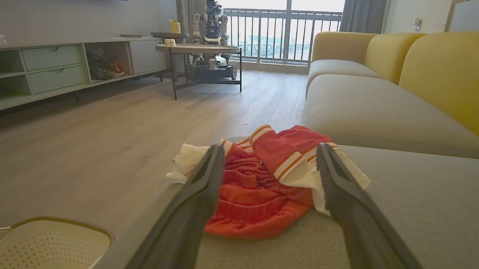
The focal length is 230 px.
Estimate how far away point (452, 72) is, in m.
0.995
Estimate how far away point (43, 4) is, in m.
1.729
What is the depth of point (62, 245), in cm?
55.8
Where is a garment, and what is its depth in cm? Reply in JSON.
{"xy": [271, 189], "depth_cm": 32.3}
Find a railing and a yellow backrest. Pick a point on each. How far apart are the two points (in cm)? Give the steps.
Railing: pixel (273, 33), depth ≈ 394.3 cm
Yellow backrest: pixel (389, 45), depth ≈ 186.9 cm
Offset in the image plane ≈ 131.5 cm
Depth offset = 394.3 - 186.9 = 207.4 cm
Total distance = √(offset in the image plane² + depth offset²) = √(131.5² + 207.4²) = 245.6 cm
